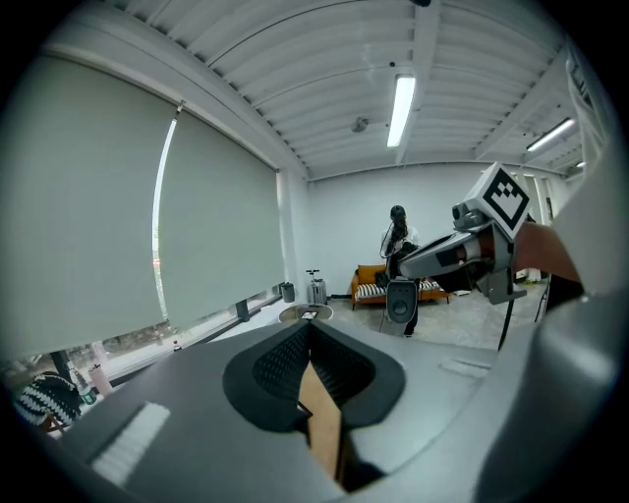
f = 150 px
[request] distance camera the surface at column 264, row 272
(Unit: m) Digits only.
[reply] 1.92
[request] Work out how far the surface at column 263, row 258 is from the surface at column 345, row 311. (Unit: m) Digits only.
[reply] 1.71
[request] Distance from camera: which is greater, the surface at column 387, row 322 or the surface at column 345, row 311?
[reply] surface at column 345, row 311
